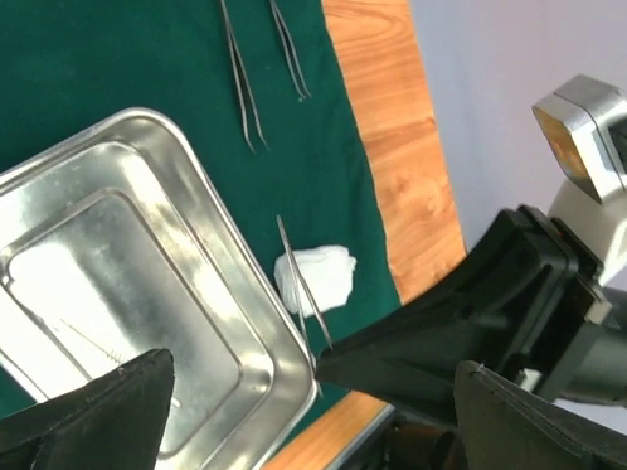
### I want to know how far the green cloth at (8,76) is from the camera.
about 27.1 cm

### Can you tell me the distance from the gripper's fingers to the tray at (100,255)?
about 21.4 cm

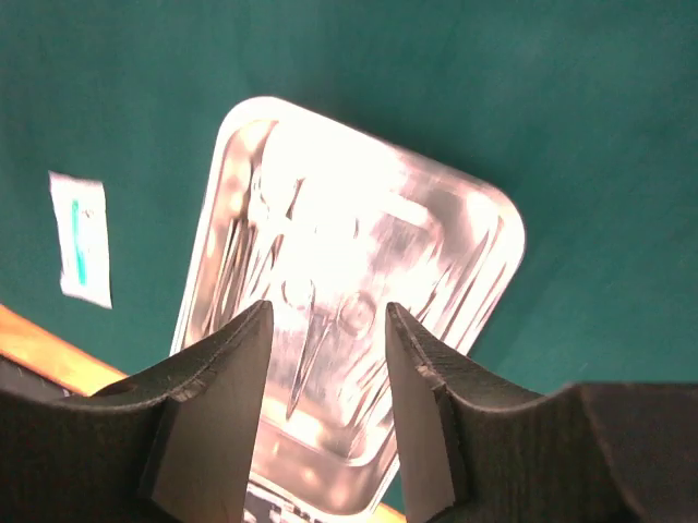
### I want to know how far the white packet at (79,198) is from the camera.
about 30.3 cm

### Can you tell me the distance from the gripper's fingers to the tray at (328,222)?
about 11.7 cm

